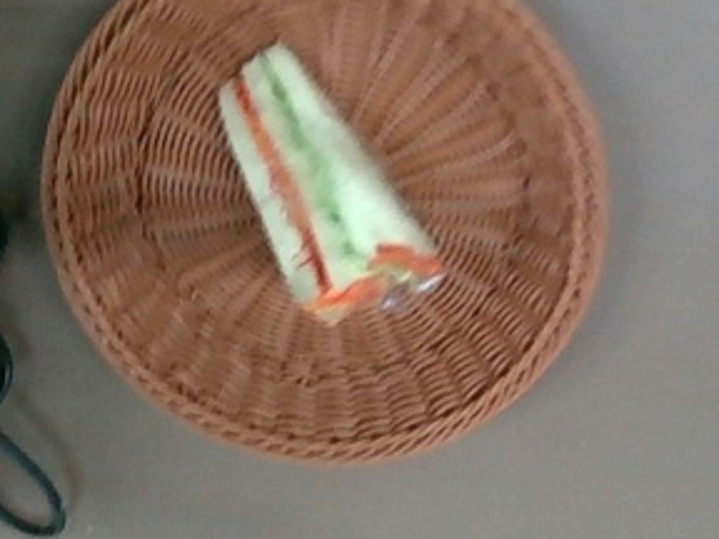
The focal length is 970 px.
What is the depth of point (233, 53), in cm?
52.0
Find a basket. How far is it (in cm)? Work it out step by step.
Pixel: (448, 78)
Edge pixels: (43, 194), (605, 194)
Size in pixels = 605 − 43 = 562 px
True size ≈ 29.4 cm
Distance = focal length × true size / size in pixels = 970 × 29.4 / 562 = 50.7 cm
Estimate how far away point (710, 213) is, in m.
0.552
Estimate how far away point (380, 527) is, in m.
0.620
